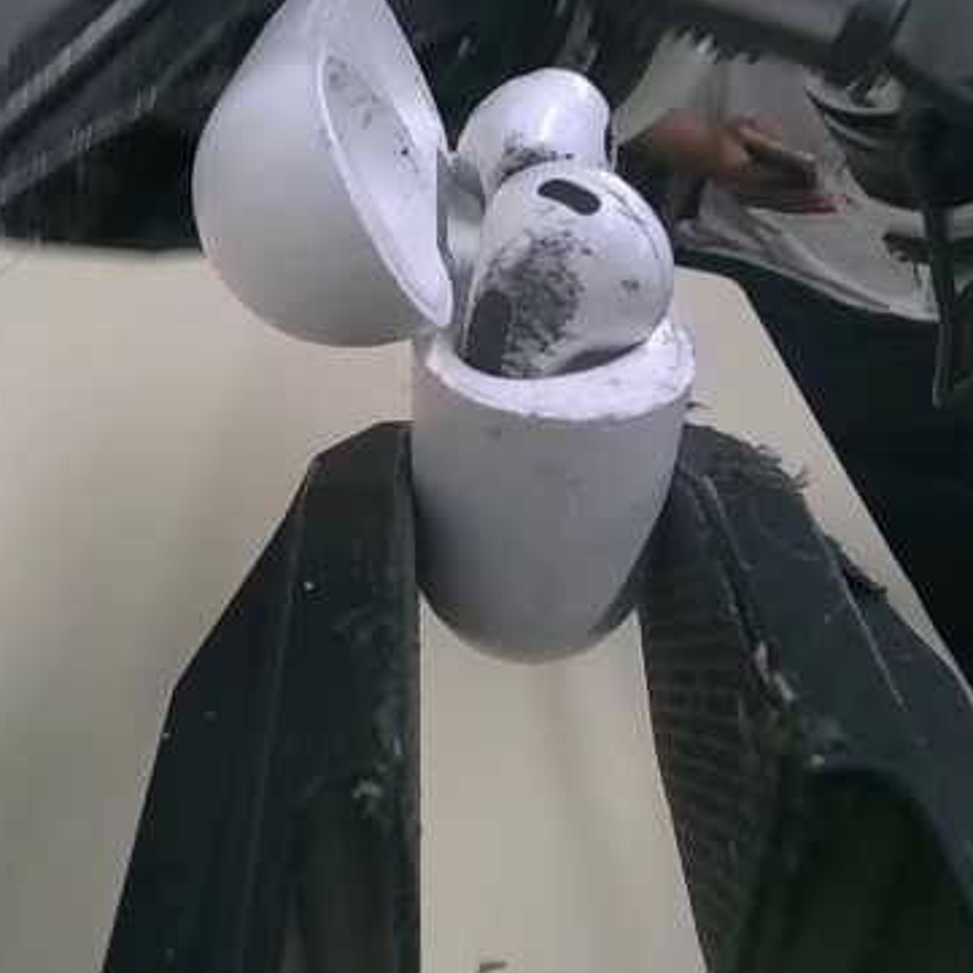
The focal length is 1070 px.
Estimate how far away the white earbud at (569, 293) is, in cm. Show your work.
Physical size ~ 1.4 cm
Opposite edges: (563, 372), (581, 165)
Size in the image = sqrt((581 - 563)**2 + (372 - 165)**2) = 208 px
Distance from the camera = focal length * physical size / size in the image = 1070 * 1.4 / 208 = 7.2 cm
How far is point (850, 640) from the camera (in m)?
0.065
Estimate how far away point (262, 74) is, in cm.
7.6
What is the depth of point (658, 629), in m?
0.077
